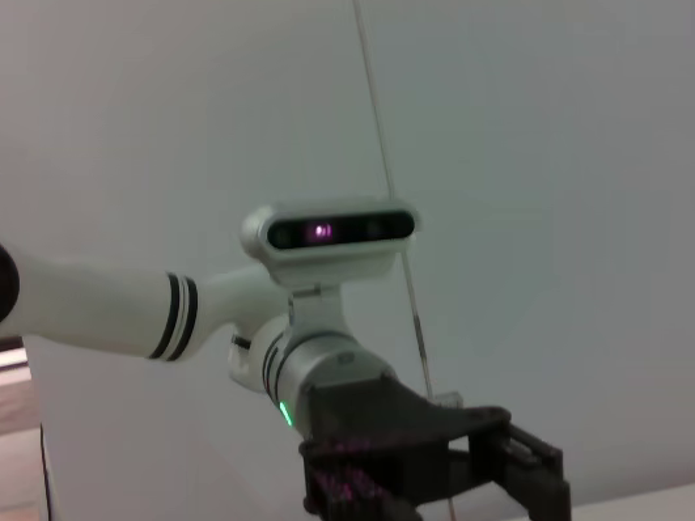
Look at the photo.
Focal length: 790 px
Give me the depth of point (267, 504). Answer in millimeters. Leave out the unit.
785
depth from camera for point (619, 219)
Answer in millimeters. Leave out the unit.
765
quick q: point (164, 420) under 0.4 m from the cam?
no
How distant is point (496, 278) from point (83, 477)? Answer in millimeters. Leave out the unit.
440
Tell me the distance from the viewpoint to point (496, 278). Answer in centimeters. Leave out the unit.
76.9
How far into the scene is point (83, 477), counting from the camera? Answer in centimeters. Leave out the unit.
77.7
